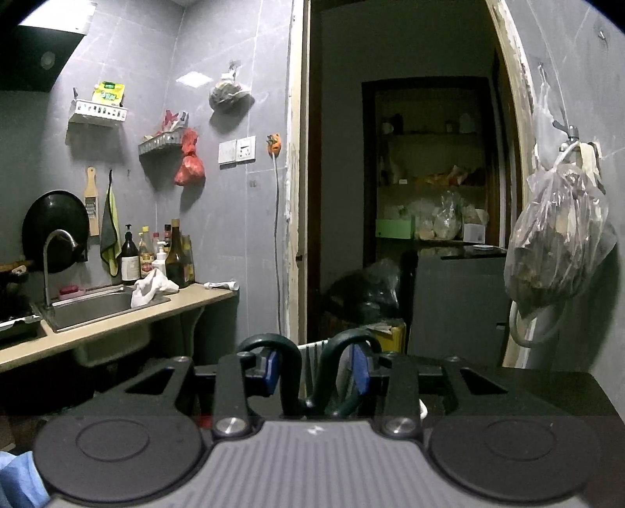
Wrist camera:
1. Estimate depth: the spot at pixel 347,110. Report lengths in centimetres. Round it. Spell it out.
one hundred ninety-two centimetres
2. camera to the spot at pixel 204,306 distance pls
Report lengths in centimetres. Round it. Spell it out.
ninety-nine centimetres
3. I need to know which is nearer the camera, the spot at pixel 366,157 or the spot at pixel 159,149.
the spot at pixel 159,149
